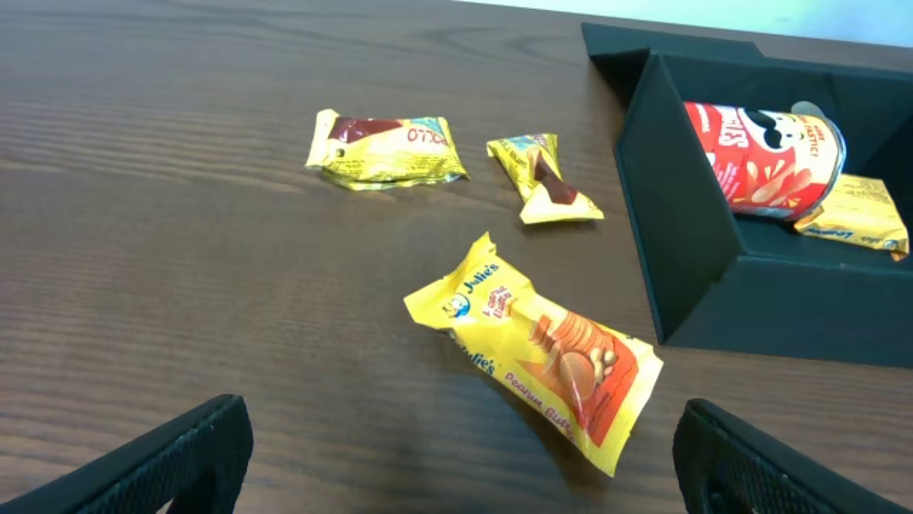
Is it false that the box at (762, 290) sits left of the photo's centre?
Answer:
Yes.
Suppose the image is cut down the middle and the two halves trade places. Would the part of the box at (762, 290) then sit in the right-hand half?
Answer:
No.
